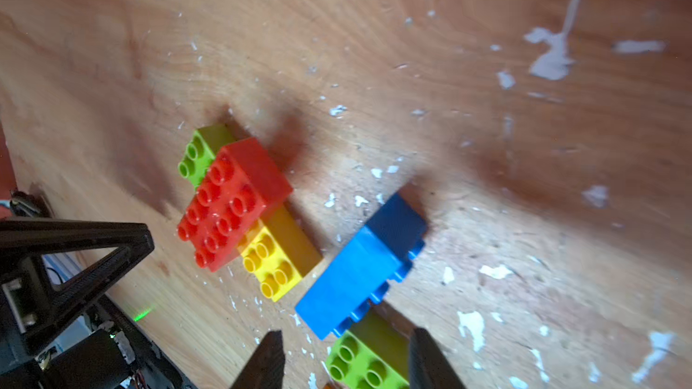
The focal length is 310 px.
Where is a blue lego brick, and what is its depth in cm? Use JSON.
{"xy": [380, 252], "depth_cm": 11.5}
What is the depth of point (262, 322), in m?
0.223
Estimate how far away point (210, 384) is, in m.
0.294
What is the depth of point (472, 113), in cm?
11.6
